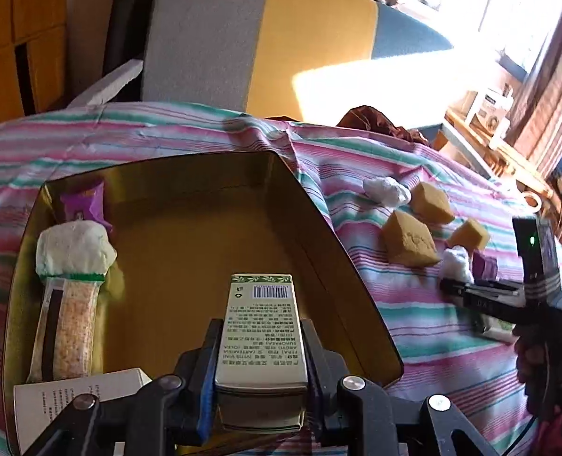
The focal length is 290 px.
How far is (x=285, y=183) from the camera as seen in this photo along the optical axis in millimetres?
320

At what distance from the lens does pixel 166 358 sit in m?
0.20

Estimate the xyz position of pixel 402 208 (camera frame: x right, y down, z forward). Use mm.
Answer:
(187, -31, 416)

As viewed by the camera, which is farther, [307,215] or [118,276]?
[307,215]

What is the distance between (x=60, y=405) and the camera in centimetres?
10.4

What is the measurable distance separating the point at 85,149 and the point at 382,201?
1.458 ft

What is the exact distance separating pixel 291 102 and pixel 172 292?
859 mm

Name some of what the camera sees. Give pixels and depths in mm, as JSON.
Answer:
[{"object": "white wrapped ball", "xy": [73, 247], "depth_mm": 201}, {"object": "pale green carton", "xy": [260, 336], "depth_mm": 99}, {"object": "white carton", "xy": [41, 406], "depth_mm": 99}, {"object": "purple packet", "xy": [82, 205], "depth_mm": 244}, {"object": "long cracker pack", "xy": [68, 332], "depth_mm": 161}, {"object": "chair", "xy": [252, 40], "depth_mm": 791}]

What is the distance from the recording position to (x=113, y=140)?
38.3cm

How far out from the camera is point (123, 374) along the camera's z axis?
129 millimetres

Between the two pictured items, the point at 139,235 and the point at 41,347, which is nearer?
the point at 41,347

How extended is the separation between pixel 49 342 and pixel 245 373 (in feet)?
0.57

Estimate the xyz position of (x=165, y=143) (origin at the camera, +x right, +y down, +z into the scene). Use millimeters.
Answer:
(-171, -132, 401)

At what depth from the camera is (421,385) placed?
217mm

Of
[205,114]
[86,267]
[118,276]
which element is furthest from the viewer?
[205,114]

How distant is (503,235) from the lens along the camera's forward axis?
481 mm

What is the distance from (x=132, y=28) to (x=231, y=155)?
2.976 feet

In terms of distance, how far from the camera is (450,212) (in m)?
0.40
